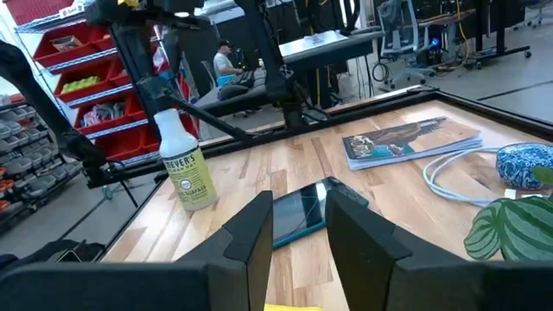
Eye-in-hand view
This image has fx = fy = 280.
I need the actual distance from the surface at 277,274 to the surface at 421,95, not the on-screen one. Report lengths in cm.
Answer:
66.5
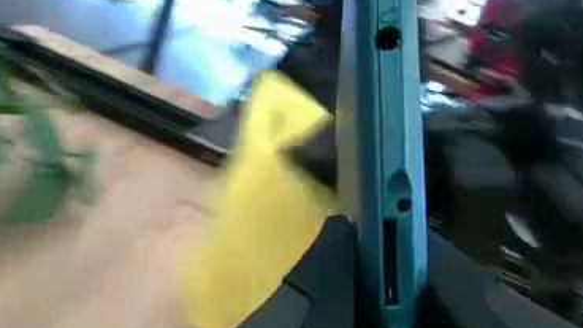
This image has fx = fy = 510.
I need the actual distance from the surface at 398,18 to the surface at 68,129, not the on-screen one. Report lengths in cm.
Answer:
54.6
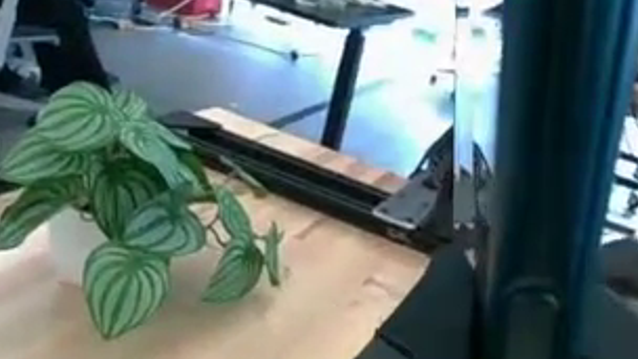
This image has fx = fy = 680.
I need the actual distance from the surface at 362,252 to the surface at 307,284, not the on-screen one. Report lengths in cm.
Answer:
9.4
